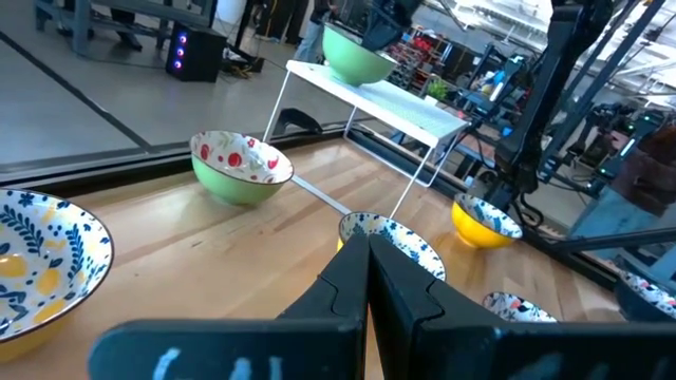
Between the surface at <430, 206> and the surface at <61, 222>, the one more in the foreground is the surface at <61, 222>.
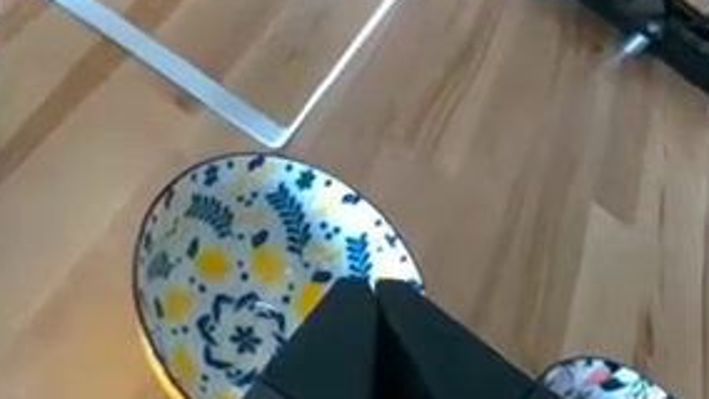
Between the surface at <660, 332> and the surface at <303, 178>, the one more in the foreground is the surface at <303, 178>.
